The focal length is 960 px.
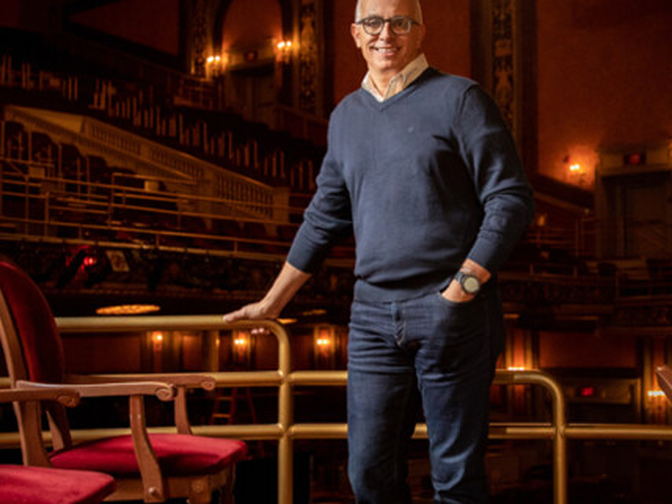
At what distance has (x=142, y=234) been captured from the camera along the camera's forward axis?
9.04 m

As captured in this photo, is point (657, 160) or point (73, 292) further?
point (657, 160)

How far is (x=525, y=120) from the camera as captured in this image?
12.1 m

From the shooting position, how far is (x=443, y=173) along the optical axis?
6.69ft

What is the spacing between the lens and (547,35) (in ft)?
39.8

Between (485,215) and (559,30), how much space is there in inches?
425

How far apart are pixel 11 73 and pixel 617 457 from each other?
8313 mm

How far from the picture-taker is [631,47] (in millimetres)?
11879

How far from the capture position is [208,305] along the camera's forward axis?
9.31m

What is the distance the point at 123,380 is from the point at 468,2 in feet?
35.5

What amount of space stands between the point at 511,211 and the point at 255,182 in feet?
30.8

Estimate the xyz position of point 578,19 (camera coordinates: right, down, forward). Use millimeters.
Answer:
(3078, -2937, 12071)

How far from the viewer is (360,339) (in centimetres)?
210

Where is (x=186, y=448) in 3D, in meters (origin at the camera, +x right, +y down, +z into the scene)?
(-0.34, 0.45, 2.23)

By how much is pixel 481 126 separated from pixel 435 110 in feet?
0.34

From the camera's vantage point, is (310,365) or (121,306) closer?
(121,306)

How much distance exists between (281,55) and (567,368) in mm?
5624

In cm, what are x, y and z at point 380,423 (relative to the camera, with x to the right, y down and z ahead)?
(10, 37, 206)

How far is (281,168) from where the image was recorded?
11917mm

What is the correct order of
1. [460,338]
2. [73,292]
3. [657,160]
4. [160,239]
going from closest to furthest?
[460,338] < [73,292] < [160,239] < [657,160]

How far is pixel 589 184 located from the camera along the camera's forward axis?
1210 cm

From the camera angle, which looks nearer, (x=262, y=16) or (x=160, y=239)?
(x=160, y=239)

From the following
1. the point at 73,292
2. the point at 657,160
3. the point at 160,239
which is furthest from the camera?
the point at 657,160
